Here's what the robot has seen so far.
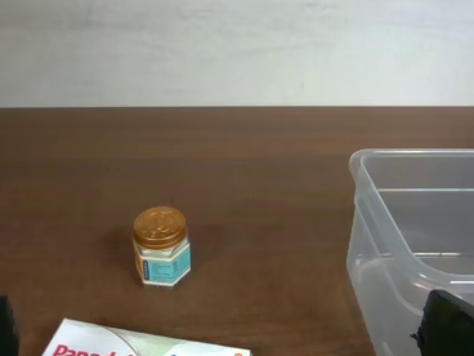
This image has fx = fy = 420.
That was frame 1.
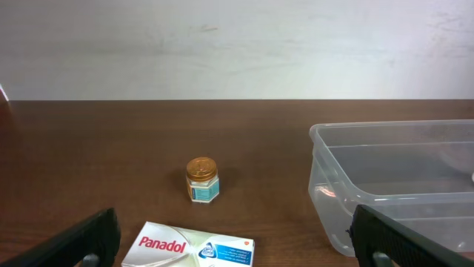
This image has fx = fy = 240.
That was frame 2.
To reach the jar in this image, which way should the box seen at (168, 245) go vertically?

up

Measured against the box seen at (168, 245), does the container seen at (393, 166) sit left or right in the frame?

right

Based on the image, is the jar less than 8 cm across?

yes

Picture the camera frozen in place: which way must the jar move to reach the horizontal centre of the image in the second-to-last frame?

right

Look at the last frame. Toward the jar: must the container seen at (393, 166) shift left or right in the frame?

left

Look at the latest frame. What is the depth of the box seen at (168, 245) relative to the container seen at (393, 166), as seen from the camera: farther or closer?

closer

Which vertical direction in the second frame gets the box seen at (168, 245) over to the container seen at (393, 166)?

up

